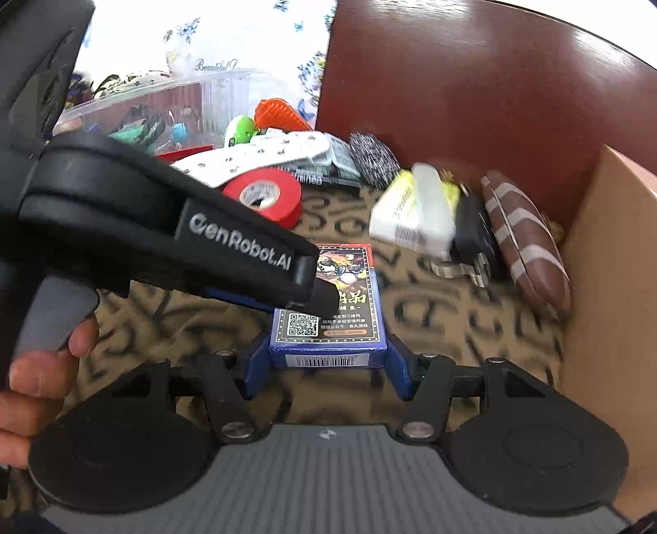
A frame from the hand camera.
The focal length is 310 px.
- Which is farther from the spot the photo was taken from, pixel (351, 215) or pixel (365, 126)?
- Pixel (365, 126).
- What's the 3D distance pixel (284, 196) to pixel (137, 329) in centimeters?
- Approx. 15.6 cm.
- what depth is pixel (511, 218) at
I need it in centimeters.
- Approx. 19.7 cm.
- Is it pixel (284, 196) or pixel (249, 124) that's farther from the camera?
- Pixel (249, 124).
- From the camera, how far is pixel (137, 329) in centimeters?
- Approx. 15.9 cm.
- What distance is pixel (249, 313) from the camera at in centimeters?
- Approx. 18.0 cm.
